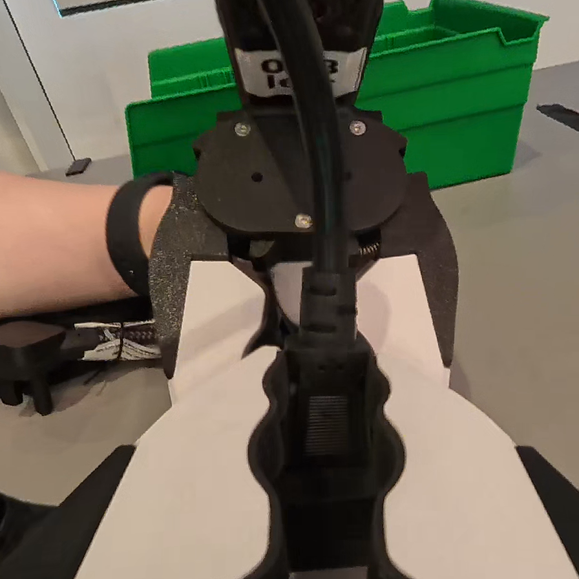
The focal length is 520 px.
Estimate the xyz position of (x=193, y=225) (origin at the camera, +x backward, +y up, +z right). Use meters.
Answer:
(-0.186, 0.019, -0.031)

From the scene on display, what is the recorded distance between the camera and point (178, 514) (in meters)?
0.077

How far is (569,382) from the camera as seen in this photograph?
22.1cm

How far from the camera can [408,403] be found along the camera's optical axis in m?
0.102

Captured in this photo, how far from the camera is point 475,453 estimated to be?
0.086m

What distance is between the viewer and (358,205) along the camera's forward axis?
0.182 m

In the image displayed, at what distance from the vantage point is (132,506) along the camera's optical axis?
0.261 ft

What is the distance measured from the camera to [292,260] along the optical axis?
19.5cm

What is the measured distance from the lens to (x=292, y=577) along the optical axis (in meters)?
0.169

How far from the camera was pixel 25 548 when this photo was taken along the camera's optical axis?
73 mm
